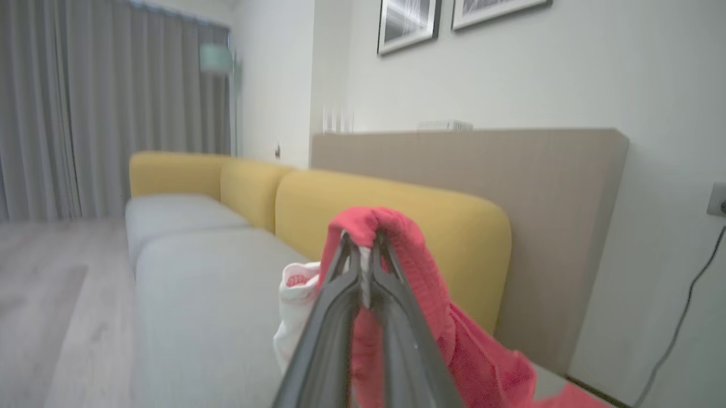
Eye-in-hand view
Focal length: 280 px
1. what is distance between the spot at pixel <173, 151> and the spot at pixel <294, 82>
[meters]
1.85 metres.
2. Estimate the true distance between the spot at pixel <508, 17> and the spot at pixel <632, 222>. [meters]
0.88 metres.
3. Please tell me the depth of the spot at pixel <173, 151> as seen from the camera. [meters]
2.90 metres.
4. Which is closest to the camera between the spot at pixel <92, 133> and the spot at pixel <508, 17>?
The spot at pixel <508, 17>.
